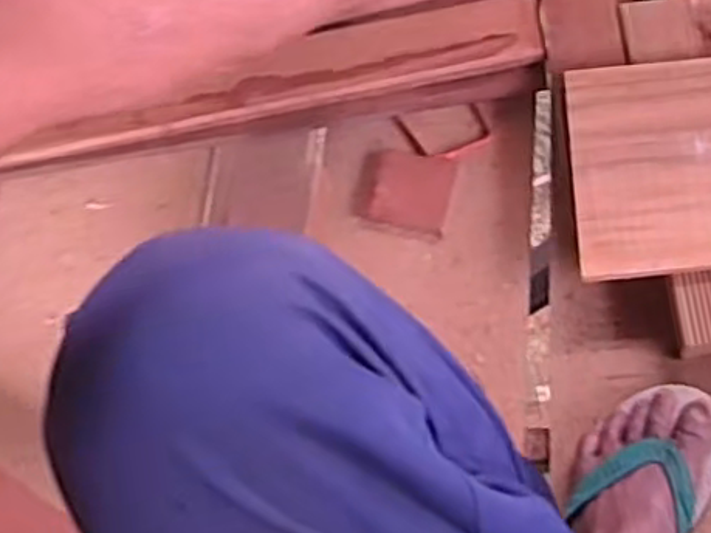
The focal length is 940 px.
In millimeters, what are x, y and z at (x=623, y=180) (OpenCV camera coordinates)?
(220, -69, 741)

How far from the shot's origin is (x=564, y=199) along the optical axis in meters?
0.77

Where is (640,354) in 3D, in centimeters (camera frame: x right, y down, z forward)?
(23.0, 7.1, 73.5)

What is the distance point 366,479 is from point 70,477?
103 millimetres

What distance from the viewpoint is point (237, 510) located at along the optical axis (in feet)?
1.16

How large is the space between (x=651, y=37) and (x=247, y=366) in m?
0.57

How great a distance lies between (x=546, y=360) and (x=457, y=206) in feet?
0.51

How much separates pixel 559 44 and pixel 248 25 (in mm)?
611

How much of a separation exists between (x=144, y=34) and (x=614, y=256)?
0.54 metres

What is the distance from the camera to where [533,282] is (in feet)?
2.56

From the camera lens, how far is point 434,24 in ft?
2.76

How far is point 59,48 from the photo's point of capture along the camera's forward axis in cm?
24.4

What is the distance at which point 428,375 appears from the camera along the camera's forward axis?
42.2cm

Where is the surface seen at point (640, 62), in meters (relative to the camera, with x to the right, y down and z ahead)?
(0.248, -0.177, 0.776)

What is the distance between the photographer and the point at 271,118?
89.5cm

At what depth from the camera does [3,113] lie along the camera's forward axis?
0.815ft

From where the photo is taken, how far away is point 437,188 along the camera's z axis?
32.54 inches

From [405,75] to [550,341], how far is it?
0.27 meters
